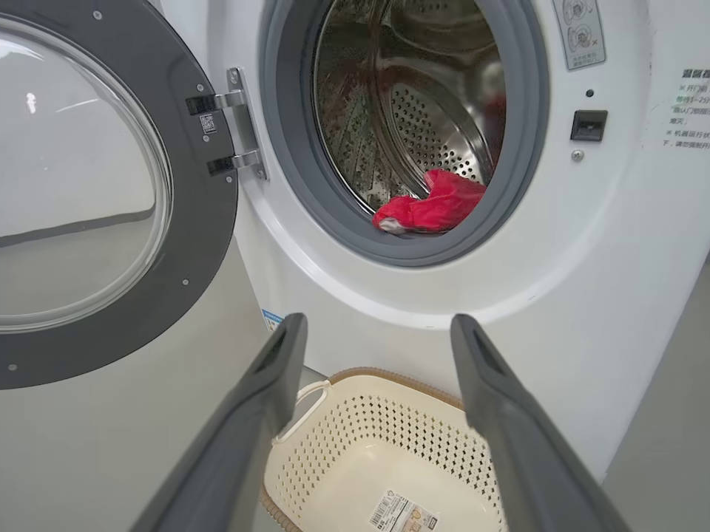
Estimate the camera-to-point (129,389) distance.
About 70.3 centimetres.

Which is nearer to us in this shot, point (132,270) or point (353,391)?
Point (132,270).

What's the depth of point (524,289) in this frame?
About 34.4 centimetres.

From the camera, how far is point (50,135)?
About 34.4 centimetres.

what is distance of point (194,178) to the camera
About 44.1 centimetres.

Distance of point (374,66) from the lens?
About 62.9 centimetres.

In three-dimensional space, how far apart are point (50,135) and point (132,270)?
About 16.0 centimetres.

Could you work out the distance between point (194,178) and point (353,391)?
About 34.9 centimetres.

